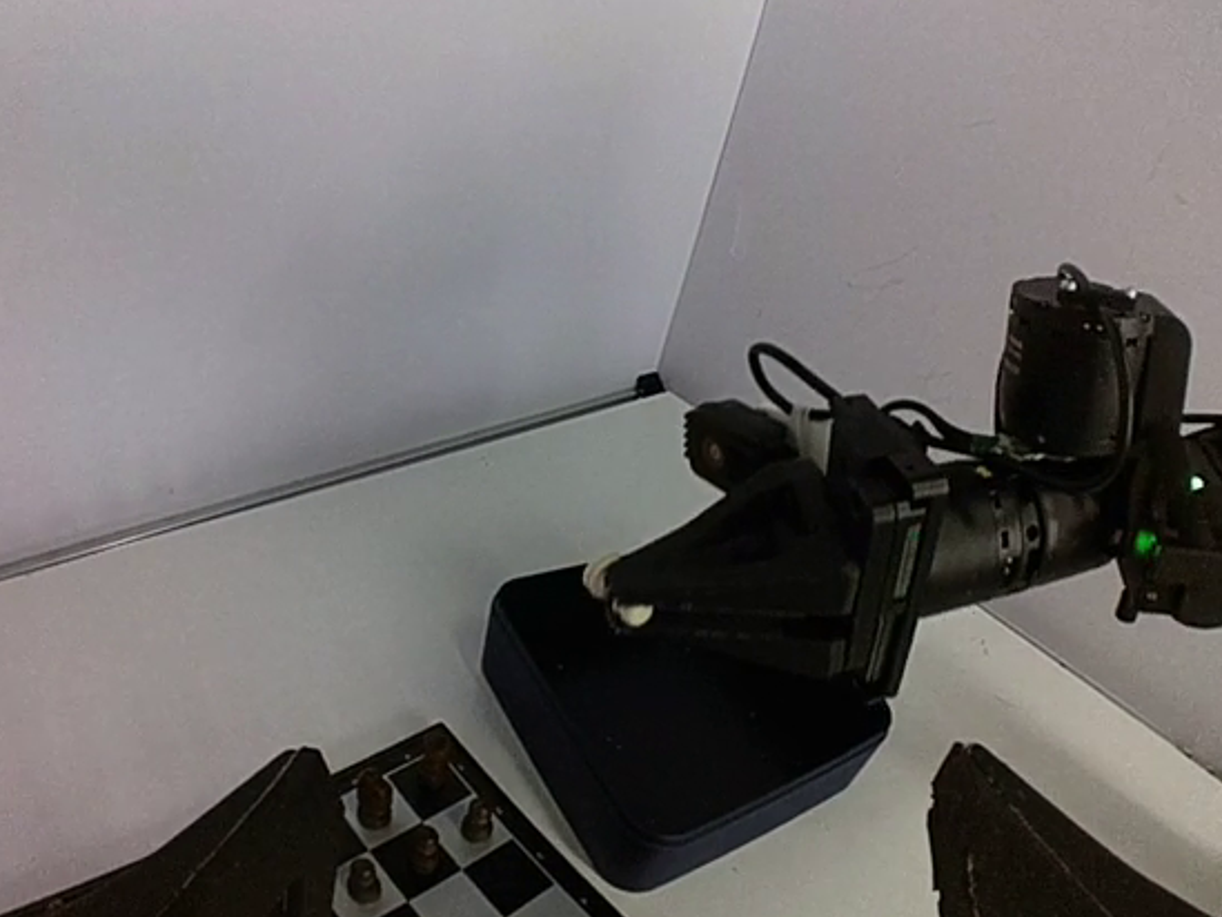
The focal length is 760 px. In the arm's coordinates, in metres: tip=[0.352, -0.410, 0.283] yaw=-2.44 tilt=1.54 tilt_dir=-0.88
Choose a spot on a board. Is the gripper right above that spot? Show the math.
Board: at (504, 898)
Spot straight below the gripper: below the picture
Offset right in the picture ≈ 0.005 m
Offset up in the picture ≈ 0.105 m
Picture right, in the arm's axes = (cos(yaw), sin(yaw)) = (cos(-2.44), sin(-2.44)) = (-0.764, -0.645)
Picture up, in the arm's axes = (-sin(yaw), cos(yaw)) = (0.645, -0.764)
Move = offset right × picture right + offset up × picture up = 0.005 × (-0.764, -0.645) + 0.105 × (0.645, -0.764) = (0.064, -0.083) m
Target = tip + move = (0.352, -0.410) + (0.064, -0.083) = (0.416, -0.493) m
Length of the move = √(0.064² + (-0.083)²) = 0.105 m
Lined up (within 0.02 m)? 0.105 ≥ 0.02, so no
